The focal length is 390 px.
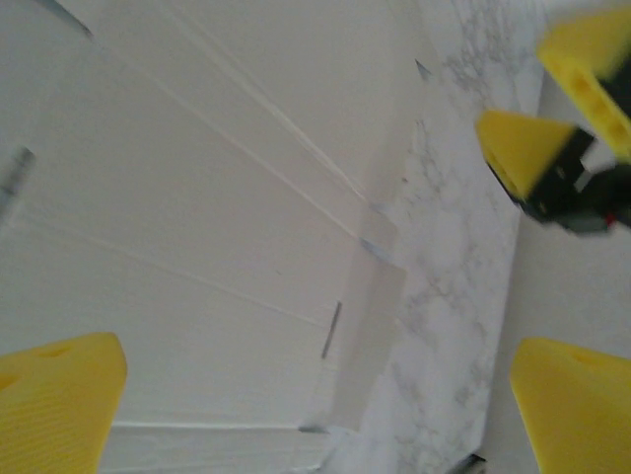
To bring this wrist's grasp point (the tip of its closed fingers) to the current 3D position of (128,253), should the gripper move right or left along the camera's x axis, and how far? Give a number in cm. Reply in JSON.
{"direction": "left", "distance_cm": 7.5}

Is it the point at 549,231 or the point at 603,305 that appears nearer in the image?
the point at 603,305

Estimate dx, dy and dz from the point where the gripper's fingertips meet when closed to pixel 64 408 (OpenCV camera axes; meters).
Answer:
(-0.050, 0.004, -0.021)

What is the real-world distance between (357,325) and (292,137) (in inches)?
5.83

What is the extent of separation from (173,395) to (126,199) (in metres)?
0.090

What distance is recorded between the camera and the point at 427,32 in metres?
0.322

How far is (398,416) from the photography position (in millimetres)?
362

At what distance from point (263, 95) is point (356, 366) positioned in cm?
20.5

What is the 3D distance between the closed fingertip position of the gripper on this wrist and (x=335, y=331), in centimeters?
17.6

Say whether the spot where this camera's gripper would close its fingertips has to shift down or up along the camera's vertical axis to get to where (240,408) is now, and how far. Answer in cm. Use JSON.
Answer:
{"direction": "down", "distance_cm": 6.3}

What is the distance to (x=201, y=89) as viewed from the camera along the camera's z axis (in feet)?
0.554

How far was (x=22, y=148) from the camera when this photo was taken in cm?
12.3

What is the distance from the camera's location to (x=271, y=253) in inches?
8.35

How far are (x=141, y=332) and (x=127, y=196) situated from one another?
57 millimetres

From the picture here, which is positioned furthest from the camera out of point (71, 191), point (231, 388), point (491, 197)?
point (491, 197)

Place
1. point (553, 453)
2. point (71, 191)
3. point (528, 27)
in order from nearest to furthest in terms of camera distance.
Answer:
point (553, 453) → point (71, 191) → point (528, 27)

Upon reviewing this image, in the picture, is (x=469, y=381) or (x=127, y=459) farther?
(x=469, y=381)

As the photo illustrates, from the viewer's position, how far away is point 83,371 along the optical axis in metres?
0.080

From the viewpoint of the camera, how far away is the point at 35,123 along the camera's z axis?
0.124 metres

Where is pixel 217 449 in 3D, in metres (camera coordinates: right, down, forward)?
(-0.050, 0.111, 0.198)

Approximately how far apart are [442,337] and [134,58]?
0.393 metres

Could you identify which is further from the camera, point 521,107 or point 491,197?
point 521,107

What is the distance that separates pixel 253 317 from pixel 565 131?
0.763 feet

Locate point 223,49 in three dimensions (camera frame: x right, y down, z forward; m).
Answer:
(-0.041, -0.084, 0.175)

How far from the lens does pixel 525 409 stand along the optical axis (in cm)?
9.0

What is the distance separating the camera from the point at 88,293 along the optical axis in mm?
142

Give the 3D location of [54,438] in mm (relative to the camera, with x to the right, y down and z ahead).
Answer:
(-49, 38, 72)
